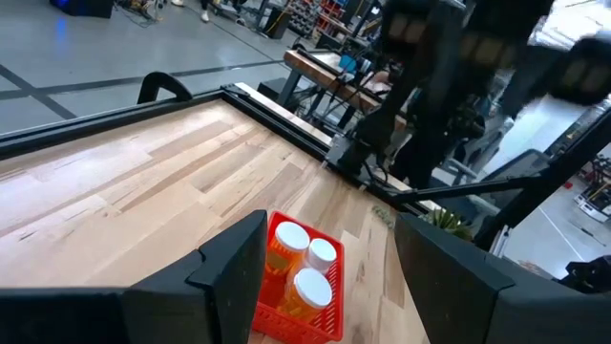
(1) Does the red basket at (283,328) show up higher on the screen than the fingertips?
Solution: no
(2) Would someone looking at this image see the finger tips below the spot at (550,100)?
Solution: yes
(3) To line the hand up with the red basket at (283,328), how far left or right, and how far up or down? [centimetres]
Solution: 3.6 cm to the left and 20.2 cm down
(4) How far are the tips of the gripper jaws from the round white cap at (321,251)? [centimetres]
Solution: approximately 28.4 cm
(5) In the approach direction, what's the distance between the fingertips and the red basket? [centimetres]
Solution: approximately 14.8 cm
